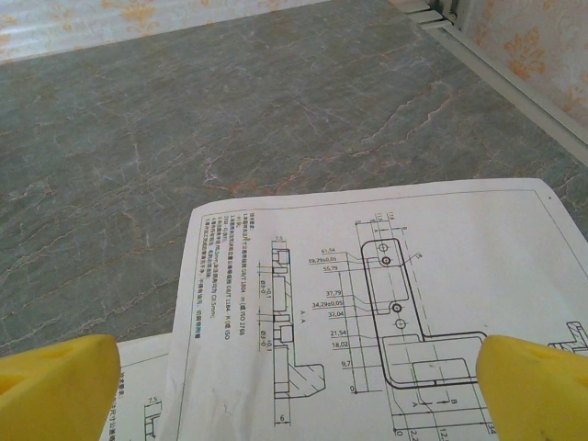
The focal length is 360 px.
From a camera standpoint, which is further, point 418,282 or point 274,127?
point 274,127

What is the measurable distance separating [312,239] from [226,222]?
0.170ft

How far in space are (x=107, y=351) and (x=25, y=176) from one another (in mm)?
225

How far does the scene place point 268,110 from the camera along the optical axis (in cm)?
27.6

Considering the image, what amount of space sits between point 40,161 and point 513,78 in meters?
0.367

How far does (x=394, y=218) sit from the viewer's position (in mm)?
201

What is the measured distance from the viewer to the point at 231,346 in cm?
16.3

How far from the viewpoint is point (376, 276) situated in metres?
0.179

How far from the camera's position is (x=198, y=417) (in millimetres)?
145

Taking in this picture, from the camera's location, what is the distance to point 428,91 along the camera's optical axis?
0.907 ft

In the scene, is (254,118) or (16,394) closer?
(16,394)

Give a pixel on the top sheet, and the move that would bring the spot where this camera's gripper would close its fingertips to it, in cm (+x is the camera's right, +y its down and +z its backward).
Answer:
(367,303), offset (3.3, 0.6, -7.7)

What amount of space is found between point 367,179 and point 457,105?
104 millimetres

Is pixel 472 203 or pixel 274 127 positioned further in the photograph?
pixel 274 127

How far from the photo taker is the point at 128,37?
37.9cm

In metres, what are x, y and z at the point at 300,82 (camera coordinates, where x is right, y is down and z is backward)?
(0.003, -0.113, -0.299)

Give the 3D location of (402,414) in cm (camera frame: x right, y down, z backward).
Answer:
(4.1, 7.7, -14.0)

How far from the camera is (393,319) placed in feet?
0.539
